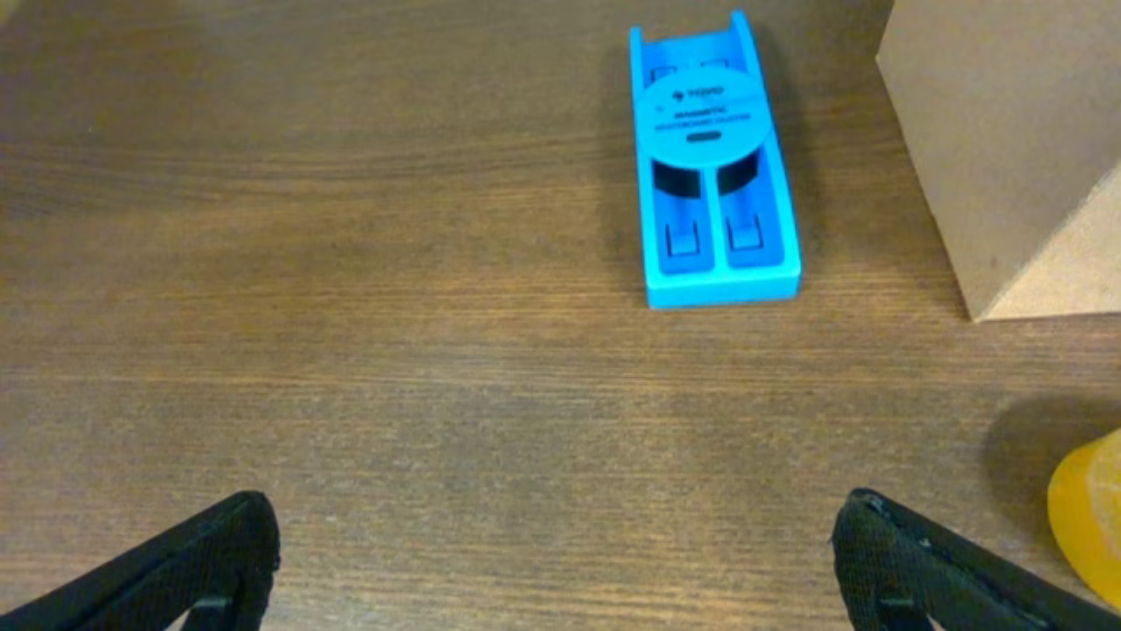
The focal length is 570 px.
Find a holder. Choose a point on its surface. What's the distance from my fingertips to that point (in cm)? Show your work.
Where the fingertips would meet: at (556, 518), depth ~ 9.5 cm
Holder: at (712, 167), depth ~ 20.8 cm
Ahead = object depth - fingertip depth = 20.8 - 9.5 = 11.3 cm
Right of the fingertips ~ 5.6 cm
Down from the fingertips ~ -8.8 cm
Total distance = sqrt(ahead**2 + right**2 + down**2) = sqrt(11.3**2 + 5.6**2 + (-8.8)**2) = 15.4 cm
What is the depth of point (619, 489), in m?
0.18
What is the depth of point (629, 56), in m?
0.28
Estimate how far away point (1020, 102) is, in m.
0.15
